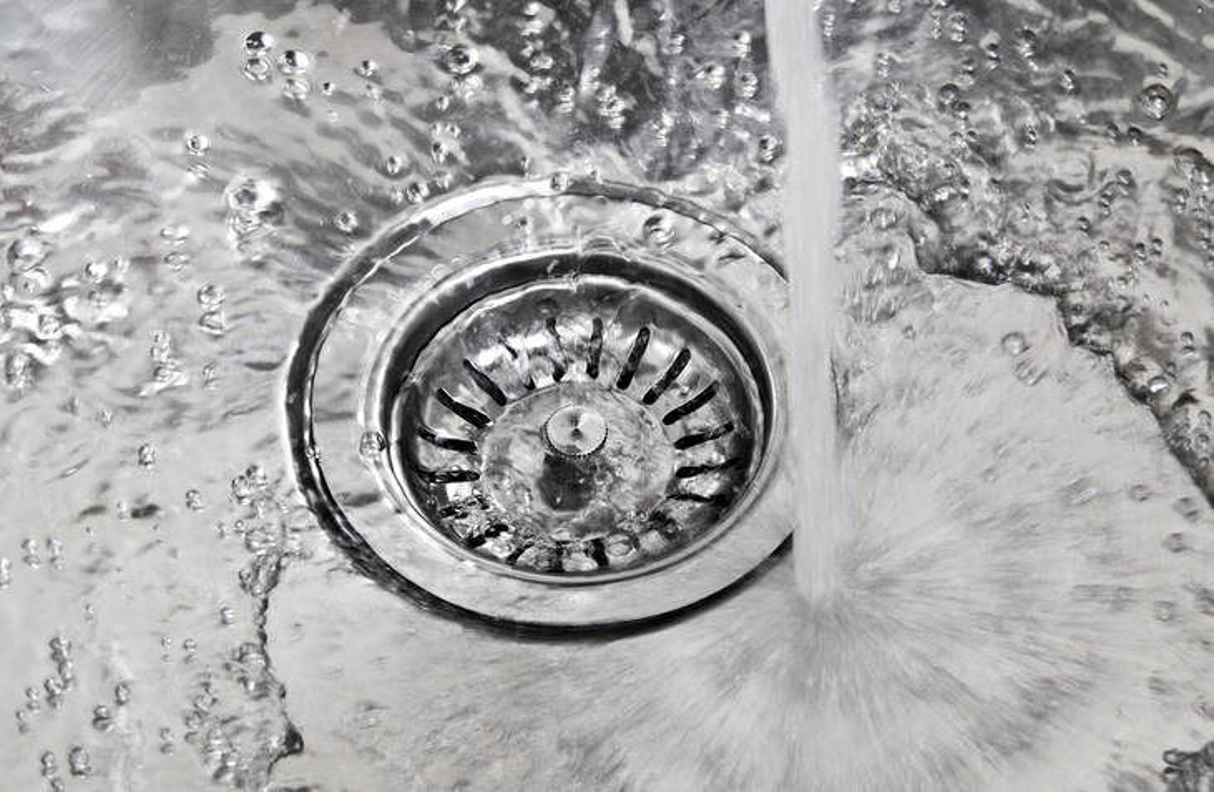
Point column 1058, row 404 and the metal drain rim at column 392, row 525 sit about 148 millimetres from each other.
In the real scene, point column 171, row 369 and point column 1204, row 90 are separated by 245 millimetres, point to point.
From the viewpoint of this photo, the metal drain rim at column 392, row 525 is 447 millimetres away.
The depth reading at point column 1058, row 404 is 448 millimetres.
